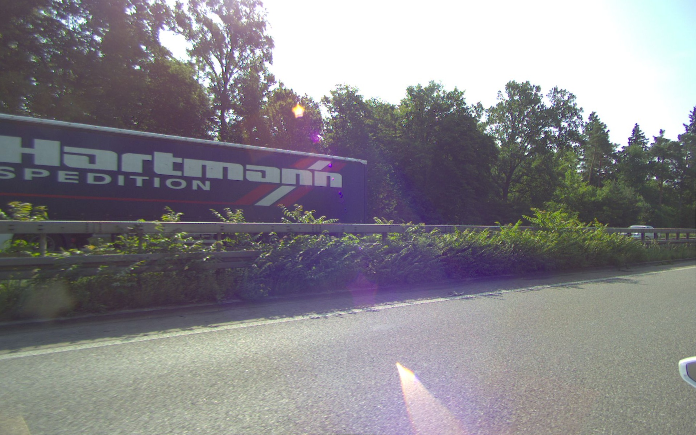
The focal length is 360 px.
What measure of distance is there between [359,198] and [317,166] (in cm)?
239

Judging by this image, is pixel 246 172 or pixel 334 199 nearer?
pixel 246 172

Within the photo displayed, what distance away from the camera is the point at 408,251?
8.34 metres

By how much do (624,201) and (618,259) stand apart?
6735 cm

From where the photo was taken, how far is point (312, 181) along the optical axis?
588 inches

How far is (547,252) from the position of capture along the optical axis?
10662mm

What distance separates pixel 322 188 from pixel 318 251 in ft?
26.1

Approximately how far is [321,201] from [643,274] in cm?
1107

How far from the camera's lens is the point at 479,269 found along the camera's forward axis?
30.5 feet

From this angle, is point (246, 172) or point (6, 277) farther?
point (246, 172)

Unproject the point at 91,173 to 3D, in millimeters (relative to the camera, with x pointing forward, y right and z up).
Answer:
(10982, -7975, 1368)

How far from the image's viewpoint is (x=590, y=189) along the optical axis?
66.0 meters

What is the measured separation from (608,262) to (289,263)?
38.0ft

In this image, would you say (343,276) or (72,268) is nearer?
(72,268)

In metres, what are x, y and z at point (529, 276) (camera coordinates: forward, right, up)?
(9.74, 4.87, -1.46)

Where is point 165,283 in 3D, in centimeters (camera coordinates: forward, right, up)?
(571, -297, -97)

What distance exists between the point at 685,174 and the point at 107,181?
104936 mm

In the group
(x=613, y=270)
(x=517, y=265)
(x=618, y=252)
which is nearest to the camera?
(x=517, y=265)

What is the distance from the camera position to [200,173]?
12633 millimetres

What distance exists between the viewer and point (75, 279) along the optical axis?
18.6ft

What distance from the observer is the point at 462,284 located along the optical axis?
26.9 ft

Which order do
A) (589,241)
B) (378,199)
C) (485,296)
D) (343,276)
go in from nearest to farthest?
(485,296), (343,276), (589,241), (378,199)

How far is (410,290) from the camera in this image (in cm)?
740
